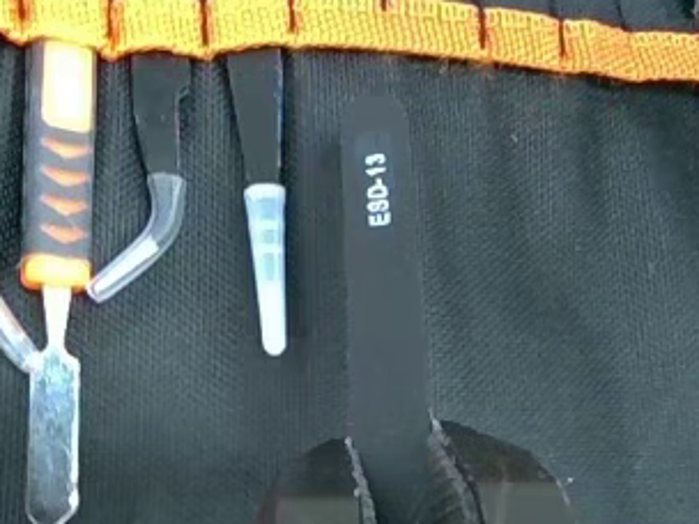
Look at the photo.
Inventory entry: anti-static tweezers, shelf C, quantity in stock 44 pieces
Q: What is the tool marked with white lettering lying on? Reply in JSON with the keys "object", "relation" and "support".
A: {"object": "black tool with white lettering", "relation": "on", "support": "dark fabric"}
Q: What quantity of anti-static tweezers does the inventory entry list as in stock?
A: The entry lists 44 pieces in stock.
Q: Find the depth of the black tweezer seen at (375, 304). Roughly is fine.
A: 4 inches
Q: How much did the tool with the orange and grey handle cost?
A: The photo doesn't show what that tool cost.
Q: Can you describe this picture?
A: Several hand tools, including black tweezers and a metal pry tool with an orange and grey handle, are on a dark fabric with an orange strap along the top, while a dark gripper is at the bottom edge.
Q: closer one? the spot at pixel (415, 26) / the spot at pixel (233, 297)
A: the spot at pixel (233, 297)
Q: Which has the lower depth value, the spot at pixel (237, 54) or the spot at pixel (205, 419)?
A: the spot at pixel (205, 419)
